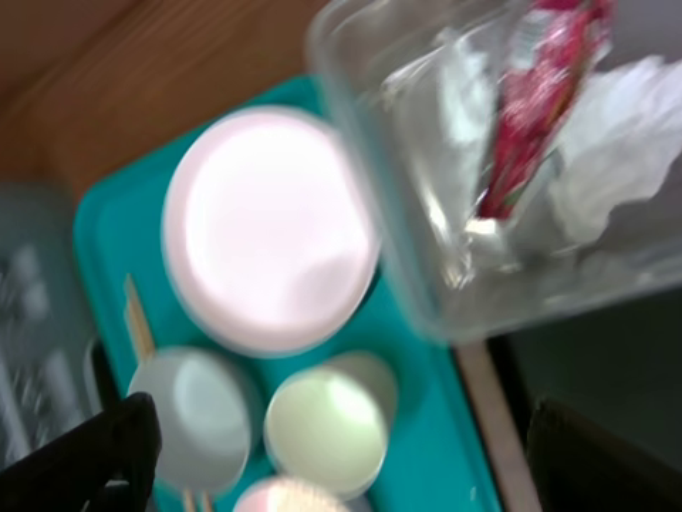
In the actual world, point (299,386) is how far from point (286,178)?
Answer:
About 15.9 cm.
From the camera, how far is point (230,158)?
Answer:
About 36.5 cm.
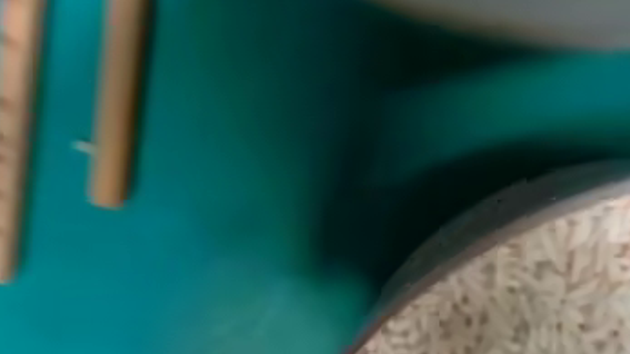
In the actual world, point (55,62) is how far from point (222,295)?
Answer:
About 5.4 cm.
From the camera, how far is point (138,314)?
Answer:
About 12.2 cm.
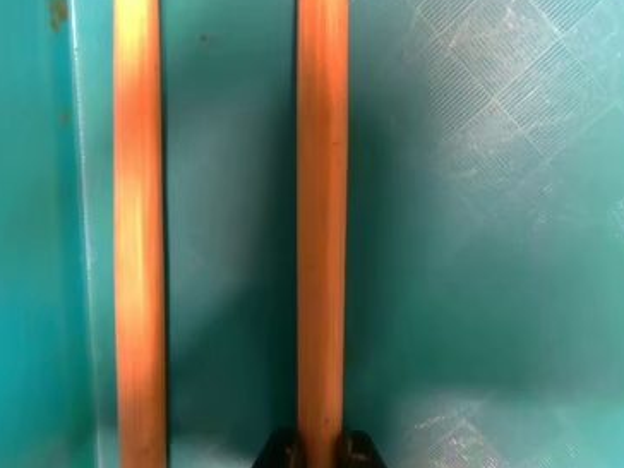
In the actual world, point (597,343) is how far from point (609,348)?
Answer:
About 0.2 cm.
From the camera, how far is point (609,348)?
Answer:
About 8.9 cm.
